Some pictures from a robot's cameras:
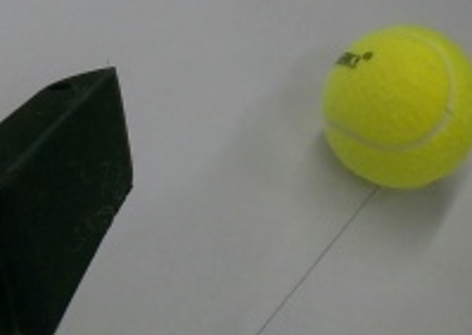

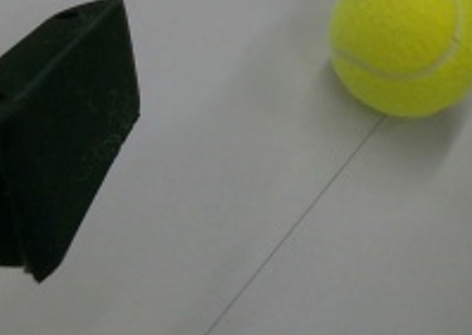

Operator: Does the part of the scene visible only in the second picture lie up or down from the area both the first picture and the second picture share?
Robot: down
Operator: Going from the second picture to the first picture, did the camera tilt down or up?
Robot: up
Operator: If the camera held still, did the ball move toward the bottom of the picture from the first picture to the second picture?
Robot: no
